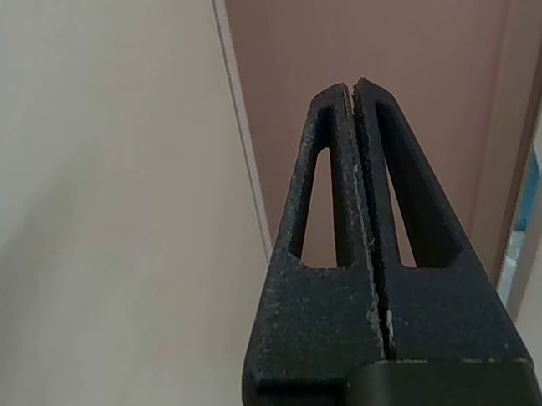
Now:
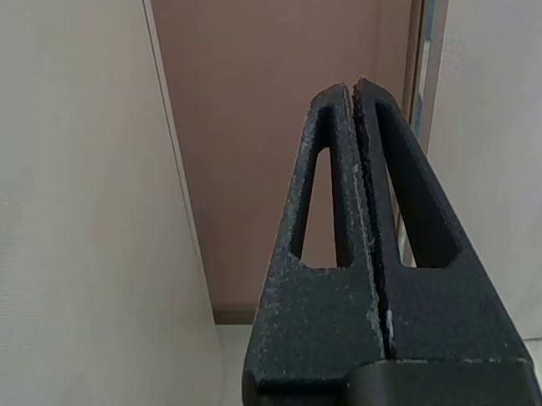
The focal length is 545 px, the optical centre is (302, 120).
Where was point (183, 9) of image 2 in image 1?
[277, 80]
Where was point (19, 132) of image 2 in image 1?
[102, 357]
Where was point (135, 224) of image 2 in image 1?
[225, 342]
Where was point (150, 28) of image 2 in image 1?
[243, 120]
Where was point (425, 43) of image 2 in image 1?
out of view
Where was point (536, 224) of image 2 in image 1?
out of view
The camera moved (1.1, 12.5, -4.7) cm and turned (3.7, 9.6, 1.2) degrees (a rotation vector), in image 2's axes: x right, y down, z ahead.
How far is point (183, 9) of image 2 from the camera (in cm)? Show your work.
Match in image 1: (277, 80)
Lens distortion: small
Corrected for the turn = (277, 80) rotated by (-3.7, -9.6, -1.2) degrees = (184, 116)
Parallax in y = 116 − 9 = 107 px
Pixels from centre = 116 − 120 = -4 px
Depth = (focal length × move down − pixels from centre × move ahead) ÷ parallax = (545 × 12.5 − (-4) × (-4.7)) ÷ 107 = (6812.5 − 18.8) ÷ 107 = 6793.7 ÷ 107 = 63.5 cm
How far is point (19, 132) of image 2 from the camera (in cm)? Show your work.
Match in image 1: (102, 357)
Lens distortion: small
Corrected for the turn = (102, 357) rotated by (-3.7, -9.6, -1.2) degrees = (-12, 428)
Parallax in y = 428 − 132 = 296 px
Pixels from centre = 428 − 120 = 308 px
Depth = (focal length × move down − pixels from centre × move ahead) ÷ parallax = (545 × 12.5 − 308 × (-4.7)) ÷ 296 = (6812.5 − (-1447.6)) ÷ 296 = 8260.1 ÷ 296 = 27.9 cm
